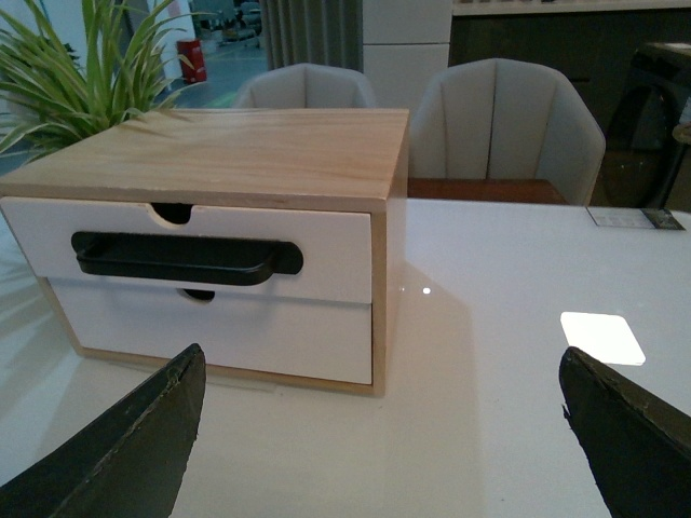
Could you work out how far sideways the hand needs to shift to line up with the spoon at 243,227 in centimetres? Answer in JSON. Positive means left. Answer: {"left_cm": null}
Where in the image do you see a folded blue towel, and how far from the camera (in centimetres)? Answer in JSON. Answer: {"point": null, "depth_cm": null}
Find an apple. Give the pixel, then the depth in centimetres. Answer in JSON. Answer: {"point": null, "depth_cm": null}
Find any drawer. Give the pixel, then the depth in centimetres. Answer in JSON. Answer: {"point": [336, 241], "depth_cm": 32.2}
